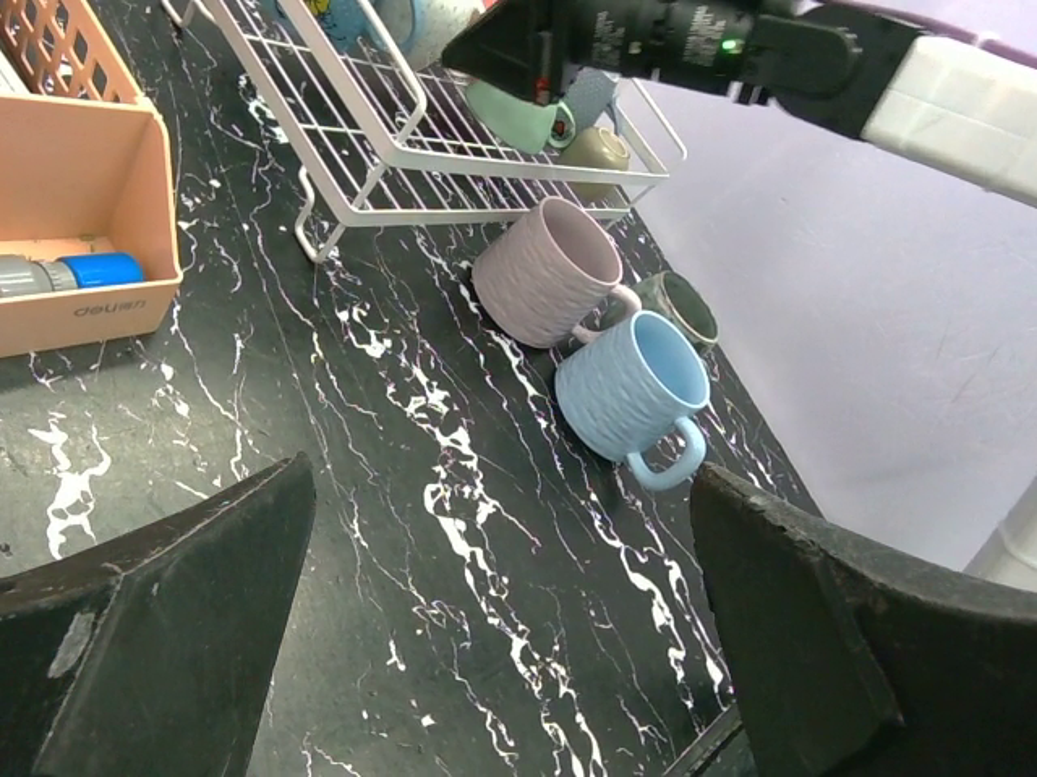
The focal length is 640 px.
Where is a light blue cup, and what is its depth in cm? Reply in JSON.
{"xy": [632, 387], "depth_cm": 47.0}
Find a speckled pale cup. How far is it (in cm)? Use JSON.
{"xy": [548, 271], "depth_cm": 48.0}
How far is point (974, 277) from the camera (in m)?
0.656
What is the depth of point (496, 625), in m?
0.367
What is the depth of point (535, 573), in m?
0.406
